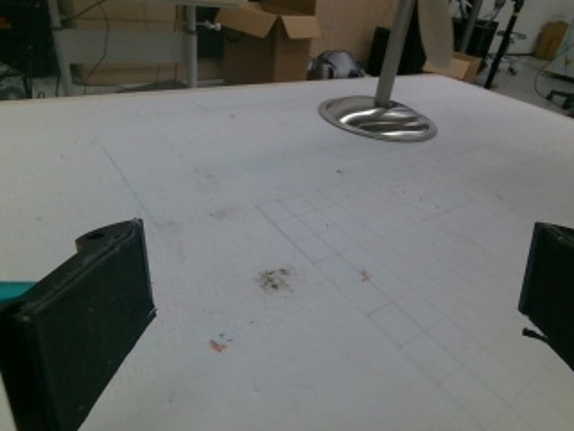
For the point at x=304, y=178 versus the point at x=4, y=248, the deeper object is the point at x=304, y=178.
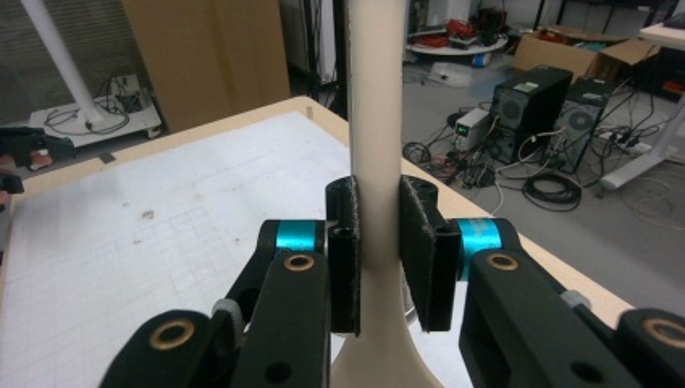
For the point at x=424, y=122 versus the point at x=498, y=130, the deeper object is the point at x=424, y=122.
